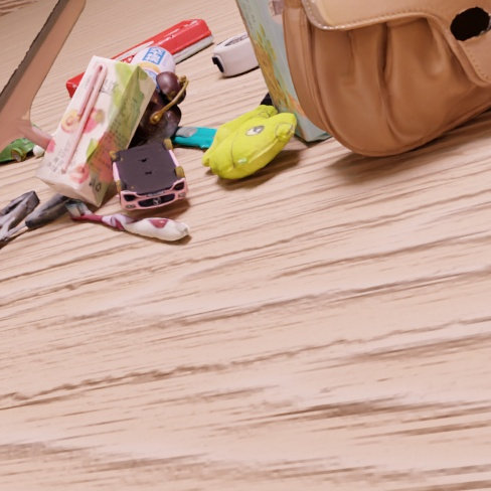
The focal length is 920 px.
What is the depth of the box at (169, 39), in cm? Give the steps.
Edge pixels: (71, 96), (208, 26)
Physical size parallel to the image plane ≈ 20.1 cm
Apparent size = √((208 − 71)² + (96 − 26)²) = 154 px
Depth = focal length × physical size / apparent size = 920 × 20.1 / 154 = 120.1 cm
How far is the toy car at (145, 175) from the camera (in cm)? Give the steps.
Edge pixels: (116, 187), (183, 169)
Physical size parallel to the image plane ≈ 5.5 cm
Apparent size = √((183 − 116)² + (187 − 169)²) = 69 px
Depth = focal length × physical size / apparent size = 920 × 5.5 / 69 = 73.3 cm
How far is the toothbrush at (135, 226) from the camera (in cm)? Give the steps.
Edge pixels: (66, 208), (189, 235)
Physical size parallel to the image plane ≈ 9.6 cm
Apparent size = √((189 − 66)² + (235 − 208)²) = 126 px
Depth = focal length × physical size / apparent size = 920 × 9.6 / 126 = 70.1 cm
